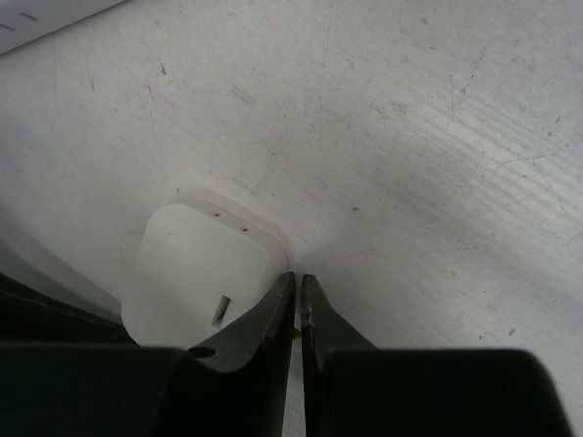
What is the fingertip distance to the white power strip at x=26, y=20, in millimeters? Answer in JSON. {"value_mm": 149}
